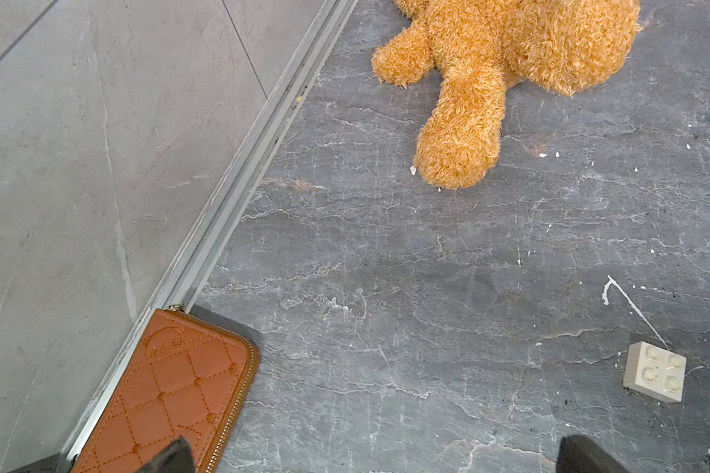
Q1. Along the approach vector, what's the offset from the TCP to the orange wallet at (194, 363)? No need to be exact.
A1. About 168 mm.

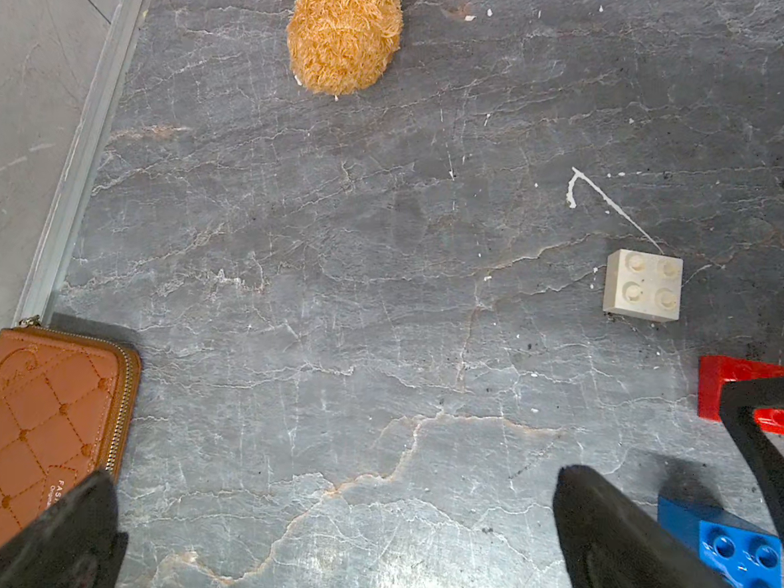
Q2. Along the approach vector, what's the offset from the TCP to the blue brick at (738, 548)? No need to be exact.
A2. About 57 mm.

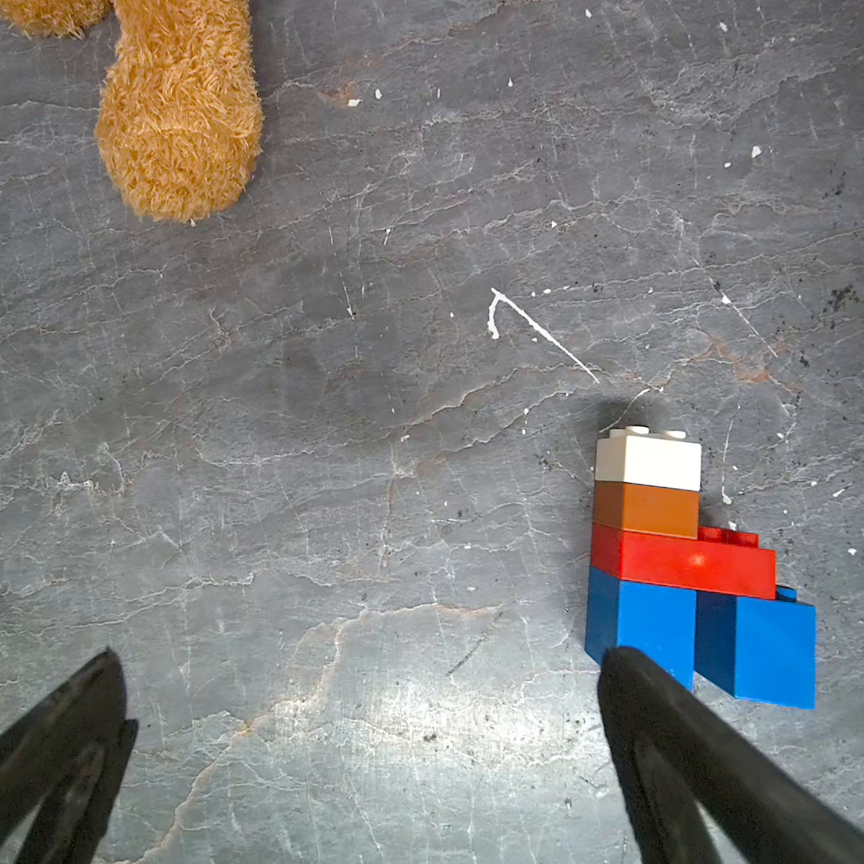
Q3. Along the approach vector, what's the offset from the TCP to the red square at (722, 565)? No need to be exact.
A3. About 91 mm.

